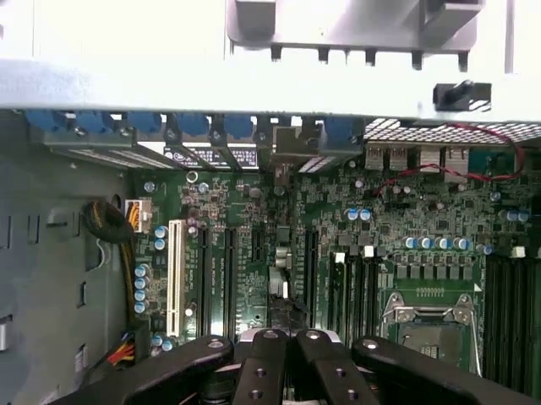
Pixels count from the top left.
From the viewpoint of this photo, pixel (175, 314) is 24 cm away.
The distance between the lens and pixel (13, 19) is 27 cm.
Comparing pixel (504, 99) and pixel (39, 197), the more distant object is pixel (39, 197).
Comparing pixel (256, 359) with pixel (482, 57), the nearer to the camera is pixel (256, 359).
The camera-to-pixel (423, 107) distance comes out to 11 cm.
